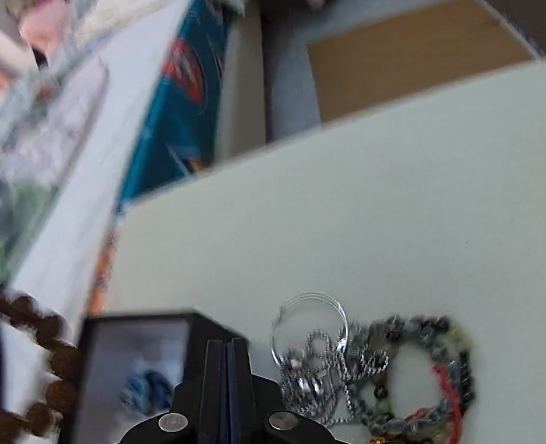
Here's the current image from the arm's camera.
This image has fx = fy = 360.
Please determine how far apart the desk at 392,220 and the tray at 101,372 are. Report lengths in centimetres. approx. 23 cm
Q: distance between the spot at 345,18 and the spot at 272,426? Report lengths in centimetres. approx. 144 cm
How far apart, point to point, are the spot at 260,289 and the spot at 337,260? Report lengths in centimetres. approx. 6 cm
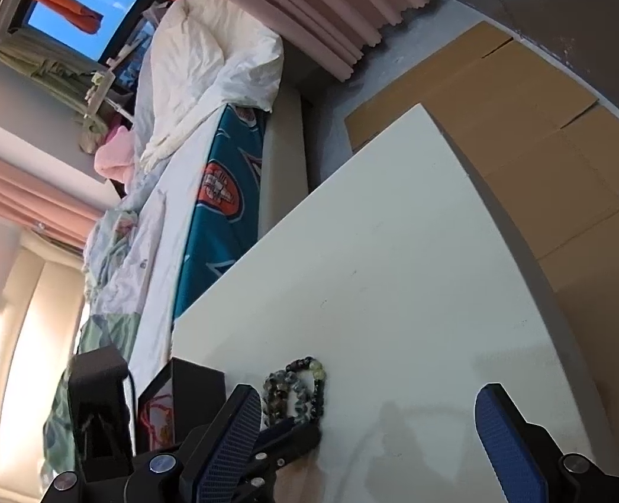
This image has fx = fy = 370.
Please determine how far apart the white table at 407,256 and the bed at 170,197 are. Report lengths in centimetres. approx. 87 cm
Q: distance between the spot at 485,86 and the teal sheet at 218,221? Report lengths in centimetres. approx. 81 cm
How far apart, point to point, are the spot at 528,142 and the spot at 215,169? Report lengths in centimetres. approx. 72 cm
